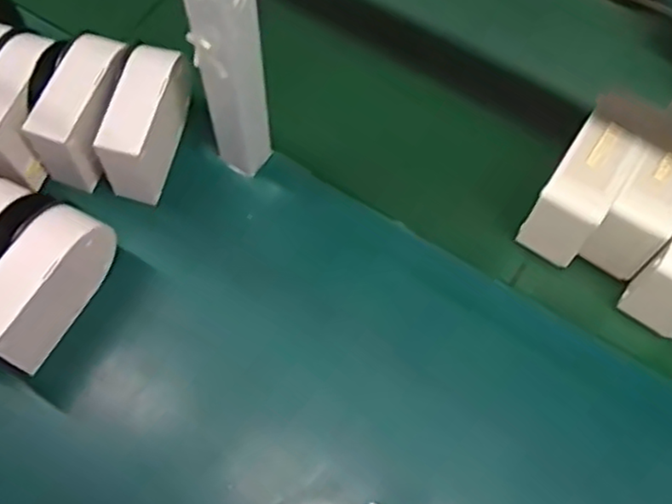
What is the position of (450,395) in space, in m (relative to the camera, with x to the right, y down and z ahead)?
(0.113, 0.141, 0.664)

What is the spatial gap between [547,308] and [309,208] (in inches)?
9.73

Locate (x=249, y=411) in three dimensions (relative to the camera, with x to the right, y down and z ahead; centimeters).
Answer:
(-8.1, 14.9, 62.6)

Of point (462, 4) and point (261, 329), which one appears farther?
point (462, 4)

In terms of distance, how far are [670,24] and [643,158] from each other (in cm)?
28.6

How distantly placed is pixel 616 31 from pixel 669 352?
1.242 feet

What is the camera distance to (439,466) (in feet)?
2.206

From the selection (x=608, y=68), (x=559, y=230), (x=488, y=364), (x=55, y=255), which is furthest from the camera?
(x=608, y=68)

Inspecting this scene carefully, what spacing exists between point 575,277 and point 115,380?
0.434 metres

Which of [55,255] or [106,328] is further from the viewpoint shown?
[106,328]

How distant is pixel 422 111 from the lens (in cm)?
81.2

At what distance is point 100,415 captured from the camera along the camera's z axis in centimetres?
58.1

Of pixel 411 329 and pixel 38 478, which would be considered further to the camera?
pixel 411 329

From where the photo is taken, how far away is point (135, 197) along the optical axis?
0.638 meters

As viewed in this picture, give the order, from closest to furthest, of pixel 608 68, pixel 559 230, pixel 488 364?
1. pixel 559 230
2. pixel 488 364
3. pixel 608 68

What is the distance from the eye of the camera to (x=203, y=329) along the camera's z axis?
24.47 inches

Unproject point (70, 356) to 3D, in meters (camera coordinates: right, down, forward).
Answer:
(-0.239, 0.094, 0.601)

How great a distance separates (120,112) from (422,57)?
366 millimetres

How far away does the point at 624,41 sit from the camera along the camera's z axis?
78.4 centimetres

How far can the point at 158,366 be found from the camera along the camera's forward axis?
0.604 m

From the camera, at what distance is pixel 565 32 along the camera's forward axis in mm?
792

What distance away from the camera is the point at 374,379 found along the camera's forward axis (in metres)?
0.655

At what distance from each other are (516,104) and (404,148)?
14.4 cm
